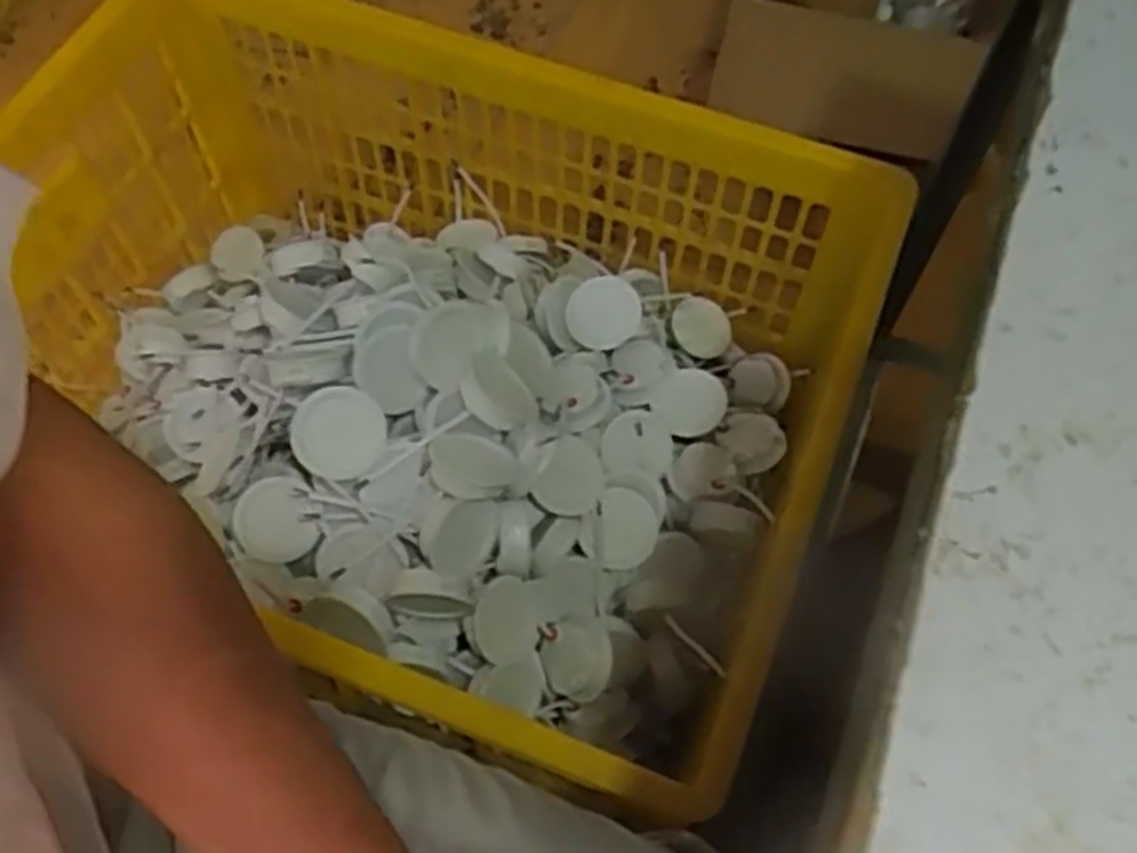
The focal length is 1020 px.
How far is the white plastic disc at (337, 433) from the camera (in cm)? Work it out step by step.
Endpoints: (288, 432), (387, 432)
Actual span: about 7.8 cm
Apparent span = 387 - 288 = 99 px
Distance from the camera = focal length * actual span / apparent span = 1020 * 7.8 / 99 = 80.4 cm
